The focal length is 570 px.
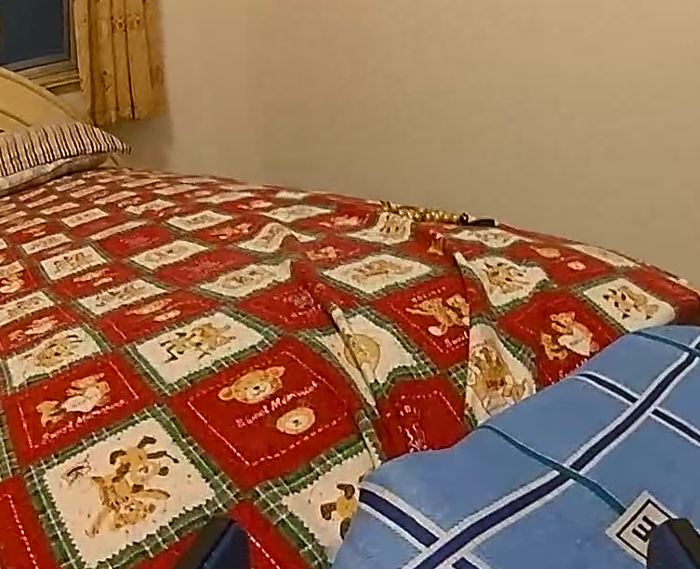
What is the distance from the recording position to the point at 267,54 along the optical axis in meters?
2.132

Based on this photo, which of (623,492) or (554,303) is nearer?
(623,492)

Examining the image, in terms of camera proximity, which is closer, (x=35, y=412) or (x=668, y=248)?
(x=35, y=412)

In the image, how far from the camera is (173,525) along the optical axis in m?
0.230

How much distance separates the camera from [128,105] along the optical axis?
1887mm

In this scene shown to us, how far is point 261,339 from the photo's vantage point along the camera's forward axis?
14.63 inches

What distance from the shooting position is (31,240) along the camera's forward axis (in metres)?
0.825

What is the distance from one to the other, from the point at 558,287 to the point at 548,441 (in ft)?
0.747

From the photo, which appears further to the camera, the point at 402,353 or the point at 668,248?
the point at 668,248

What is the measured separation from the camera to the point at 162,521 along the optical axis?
0.762 feet

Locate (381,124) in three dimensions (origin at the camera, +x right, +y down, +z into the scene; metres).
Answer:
(0.091, -0.528, 1.831)

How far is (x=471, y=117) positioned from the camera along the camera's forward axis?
5.216 ft

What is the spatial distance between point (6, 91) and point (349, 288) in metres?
1.769

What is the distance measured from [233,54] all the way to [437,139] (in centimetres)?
102.0

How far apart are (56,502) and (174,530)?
0.066 m

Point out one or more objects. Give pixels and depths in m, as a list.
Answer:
- red teddy-bear quilt (22, 379): 0.351 m

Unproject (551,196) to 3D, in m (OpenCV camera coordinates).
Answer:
(0.538, -0.250, 1.480)

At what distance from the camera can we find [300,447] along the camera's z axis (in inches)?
10.98
